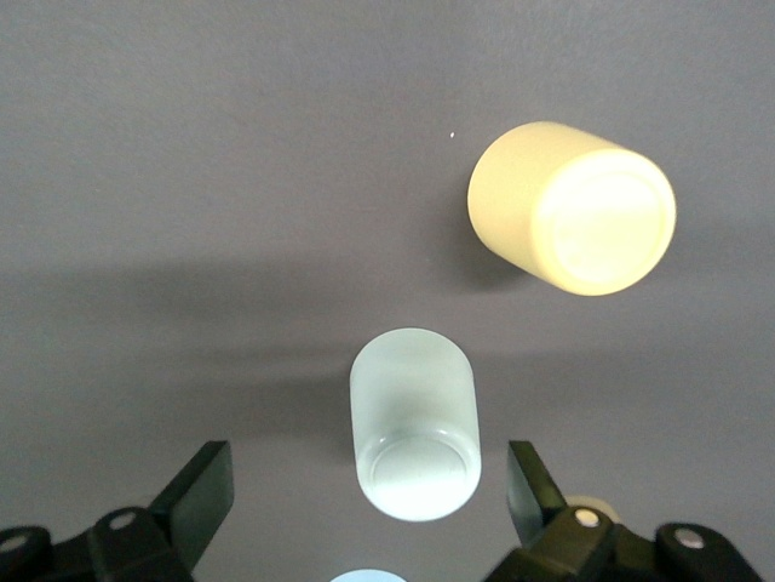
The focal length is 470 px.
Tell me how wide the yellow cup at pixel 569,205 is.
=> About 6.0 centimetres
Need the yellow cup at pixel 569,205's length.
=> About 9.7 centimetres
What's the range from the camera to the yellow cup at pixel 569,205?
=> About 17.4 centimetres
